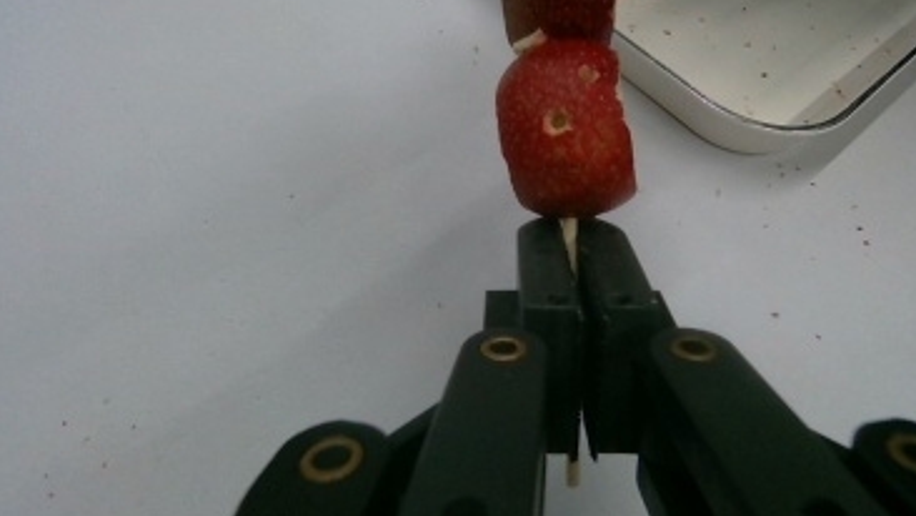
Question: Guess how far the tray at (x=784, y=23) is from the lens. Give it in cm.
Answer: I'd say 19.7cm.

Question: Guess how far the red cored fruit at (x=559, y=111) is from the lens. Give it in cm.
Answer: I'd say 8.5cm.

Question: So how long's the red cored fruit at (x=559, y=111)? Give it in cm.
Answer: That's around 2.9cm.

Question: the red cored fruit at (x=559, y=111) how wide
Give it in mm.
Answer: About 19mm across.

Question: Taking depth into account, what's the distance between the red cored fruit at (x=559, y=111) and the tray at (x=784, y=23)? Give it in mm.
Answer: roughly 155mm

